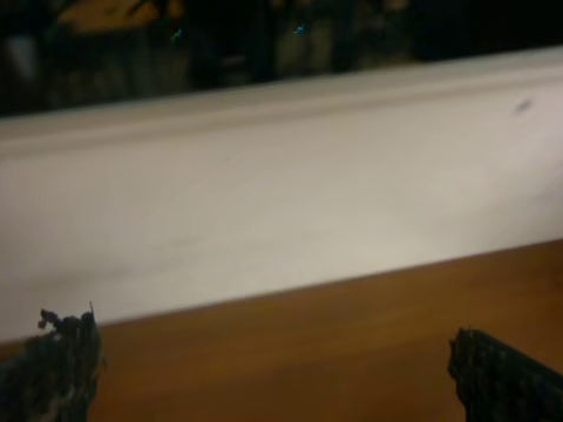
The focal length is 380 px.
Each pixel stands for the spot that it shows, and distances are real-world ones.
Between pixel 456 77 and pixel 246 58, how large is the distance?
286 millimetres

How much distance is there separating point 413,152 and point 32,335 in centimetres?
73.4

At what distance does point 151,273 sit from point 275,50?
40.7 cm

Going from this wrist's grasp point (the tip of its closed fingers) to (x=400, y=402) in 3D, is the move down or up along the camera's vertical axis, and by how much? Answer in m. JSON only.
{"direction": "down", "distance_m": 0.255}

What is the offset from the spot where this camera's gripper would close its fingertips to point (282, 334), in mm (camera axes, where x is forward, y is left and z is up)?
(572, -1, -183)

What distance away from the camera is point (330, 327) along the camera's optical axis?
67.2cm

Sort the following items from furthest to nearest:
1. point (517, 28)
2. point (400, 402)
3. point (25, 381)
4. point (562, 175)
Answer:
1. point (562, 175)
2. point (400, 402)
3. point (517, 28)
4. point (25, 381)

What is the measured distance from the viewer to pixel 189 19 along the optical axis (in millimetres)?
443

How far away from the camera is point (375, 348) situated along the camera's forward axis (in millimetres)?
637

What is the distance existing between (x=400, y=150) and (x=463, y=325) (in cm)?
33.4

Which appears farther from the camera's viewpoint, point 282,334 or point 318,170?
point 282,334

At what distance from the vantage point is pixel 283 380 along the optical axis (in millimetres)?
606

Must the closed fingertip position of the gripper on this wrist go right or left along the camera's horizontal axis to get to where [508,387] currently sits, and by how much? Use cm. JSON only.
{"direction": "right", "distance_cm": 4.7}

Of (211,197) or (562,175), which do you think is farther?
(562,175)

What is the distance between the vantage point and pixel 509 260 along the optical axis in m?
0.763

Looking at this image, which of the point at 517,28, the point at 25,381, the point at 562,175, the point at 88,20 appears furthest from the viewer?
the point at 562,175

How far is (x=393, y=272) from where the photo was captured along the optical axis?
2.488ft

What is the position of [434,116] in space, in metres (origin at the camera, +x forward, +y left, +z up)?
(0.543, -0.219, 0.135)

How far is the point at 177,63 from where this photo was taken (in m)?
0.469

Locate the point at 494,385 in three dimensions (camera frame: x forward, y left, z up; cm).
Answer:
(8.1, -4.6, -3.8)

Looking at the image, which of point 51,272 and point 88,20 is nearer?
point 88,20

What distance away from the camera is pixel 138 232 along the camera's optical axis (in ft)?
1.908

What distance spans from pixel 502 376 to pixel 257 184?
19.68 inches

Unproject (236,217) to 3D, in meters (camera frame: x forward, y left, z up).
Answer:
(0.598, 0.071, -0.010)

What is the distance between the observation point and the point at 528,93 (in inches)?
21.56

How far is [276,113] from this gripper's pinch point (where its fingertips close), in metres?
0.435

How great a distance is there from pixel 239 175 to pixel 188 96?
128 millimetres
